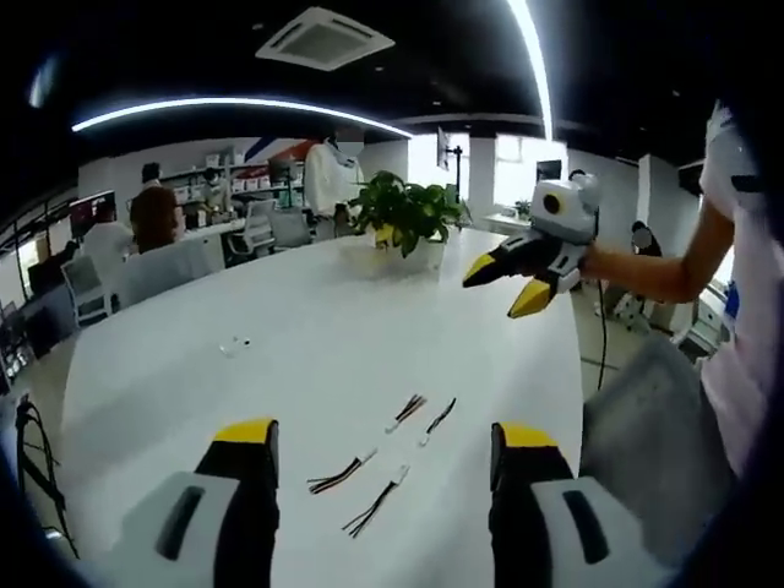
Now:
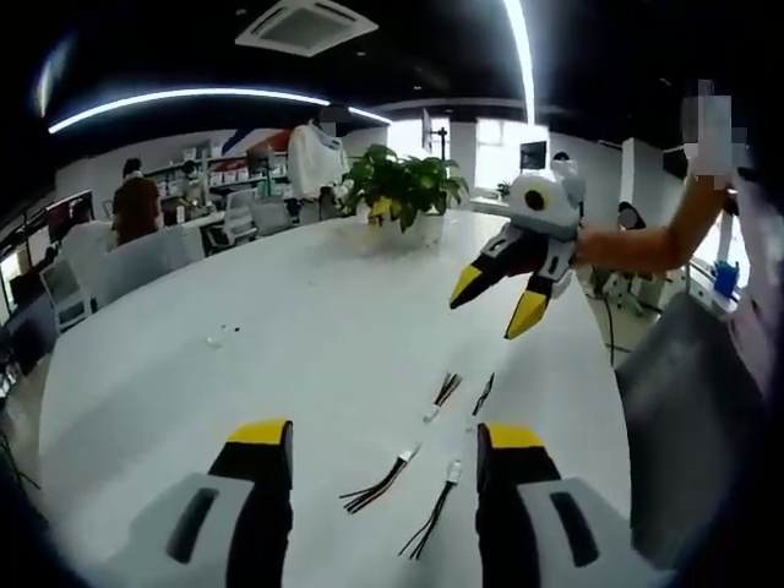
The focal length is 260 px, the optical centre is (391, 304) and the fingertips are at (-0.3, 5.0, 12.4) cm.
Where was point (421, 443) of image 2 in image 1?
[377, 449]
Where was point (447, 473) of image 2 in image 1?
[393, 475]
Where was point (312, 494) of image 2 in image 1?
[296, 488]
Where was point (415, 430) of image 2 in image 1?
[376, 438]
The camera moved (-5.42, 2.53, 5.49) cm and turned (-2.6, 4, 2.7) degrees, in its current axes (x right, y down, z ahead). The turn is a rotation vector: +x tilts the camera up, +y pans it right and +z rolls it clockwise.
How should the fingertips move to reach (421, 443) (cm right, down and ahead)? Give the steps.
Match in image 1: (377, 449)
Lens distortion: too large to triangulate
Depth ≈ 21.8 cm
Right of the camera ≈ 2.8 cm
Down from the camera ≈ 13.1 cm
Offset = (right, down, depth) - fingertips = (2.8, 13.1, 21.8) - (-0.3, 5.0, 12.4) = (3.1, 8.1, 9.4) cm
If I closed now, would that point be between the fingertips? no
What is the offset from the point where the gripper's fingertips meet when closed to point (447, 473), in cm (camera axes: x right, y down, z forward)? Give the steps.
Match in image 1: (393, 475)
Lens distortion: too large to triangulate
Depth ≈ 18.7 cm
Right of the camera ≈ 4.9 cm
Down from the camera ≈ 14.7 cm
Offset = (right, down, depth) - fingertips = (4.9, 14.7, 18.7) - (-0.3, 5.0, 12.4) = (5.2, 9.7, 6.3) cm
If I closed now, would that point be between the fingertips? no
